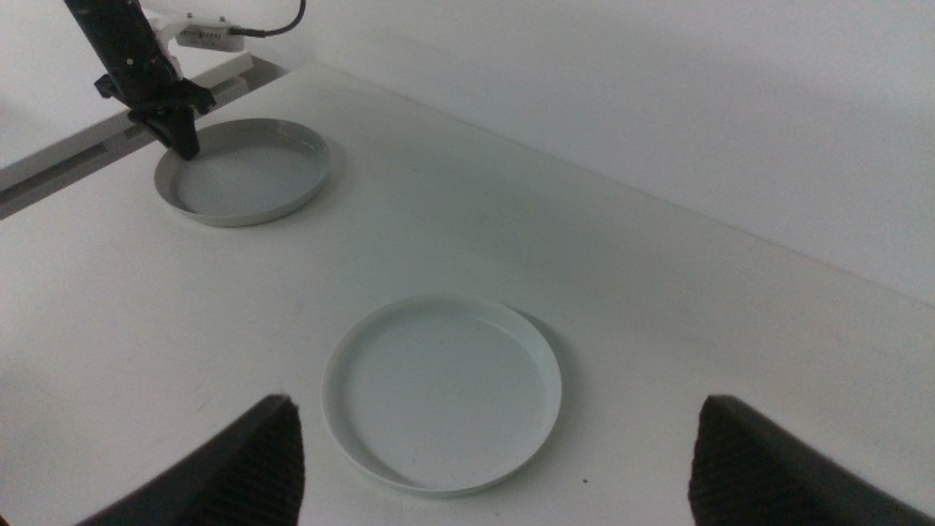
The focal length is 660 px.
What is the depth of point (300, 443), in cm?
11.6
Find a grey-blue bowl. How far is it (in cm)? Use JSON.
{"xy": [246, 173], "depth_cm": 74.3}
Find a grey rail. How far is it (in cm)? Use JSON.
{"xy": [88, 154], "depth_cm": 83.6}
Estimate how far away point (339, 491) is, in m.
0.464
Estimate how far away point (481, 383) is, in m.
0.528
